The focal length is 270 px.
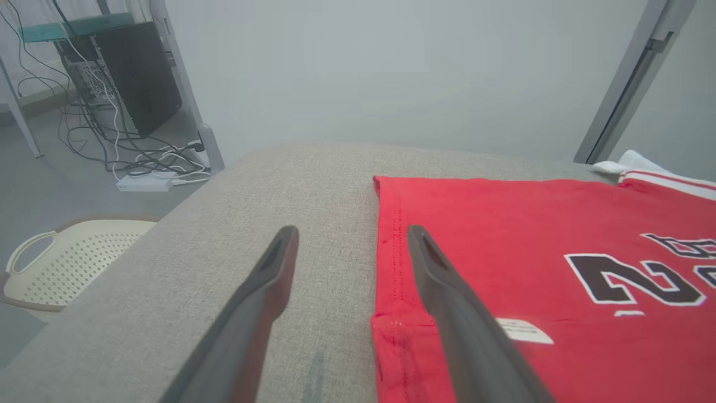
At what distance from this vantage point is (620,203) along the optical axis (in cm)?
25.2

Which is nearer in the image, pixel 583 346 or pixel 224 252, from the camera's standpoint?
pixel 583 346

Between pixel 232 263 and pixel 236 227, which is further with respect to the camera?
pixel 236 227

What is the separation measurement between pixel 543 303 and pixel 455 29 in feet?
1.718

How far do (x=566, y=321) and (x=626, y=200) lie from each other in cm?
18.2

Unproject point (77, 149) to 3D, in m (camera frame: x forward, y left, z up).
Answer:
(1.218, 1.297, 0.313)

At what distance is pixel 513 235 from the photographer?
0.218 metres

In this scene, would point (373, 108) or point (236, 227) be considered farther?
point (373, 108)

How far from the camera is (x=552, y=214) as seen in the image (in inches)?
9.43

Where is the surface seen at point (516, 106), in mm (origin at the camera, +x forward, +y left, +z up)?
(556, -327, 227)

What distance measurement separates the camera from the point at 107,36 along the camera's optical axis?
1.060 meters

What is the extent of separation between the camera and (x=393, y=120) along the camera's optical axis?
0.635 metres

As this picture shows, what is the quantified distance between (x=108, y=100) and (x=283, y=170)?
4.391 feet

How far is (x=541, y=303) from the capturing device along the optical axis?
6.76 inches

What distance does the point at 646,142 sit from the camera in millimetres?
536

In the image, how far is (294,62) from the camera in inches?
23.79

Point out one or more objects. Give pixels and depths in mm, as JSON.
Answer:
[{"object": "red cloth", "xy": [532, 240], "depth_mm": 213}]

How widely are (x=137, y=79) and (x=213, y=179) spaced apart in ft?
4.503
